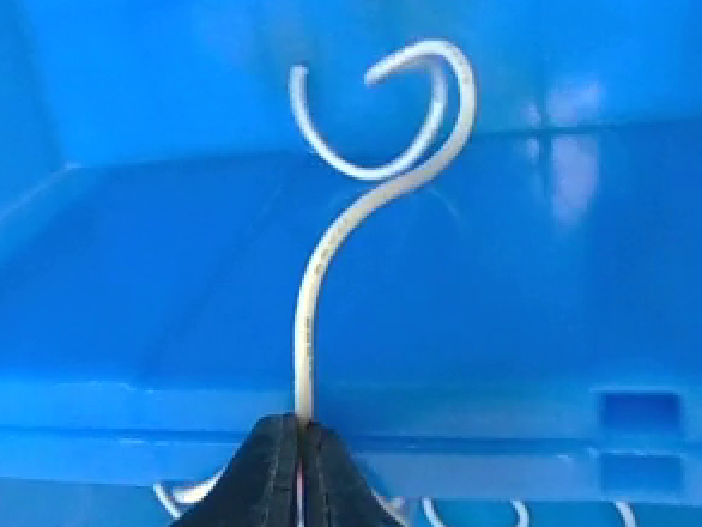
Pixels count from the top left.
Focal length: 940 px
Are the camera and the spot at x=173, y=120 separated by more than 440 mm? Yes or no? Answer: no
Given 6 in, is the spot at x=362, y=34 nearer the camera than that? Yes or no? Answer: no
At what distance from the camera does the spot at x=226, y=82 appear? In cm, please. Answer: 24.9 cm
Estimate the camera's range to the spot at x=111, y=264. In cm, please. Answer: 20.8 cm
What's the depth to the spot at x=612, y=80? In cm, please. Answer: 22.4 cm
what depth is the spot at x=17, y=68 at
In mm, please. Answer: 251 mm
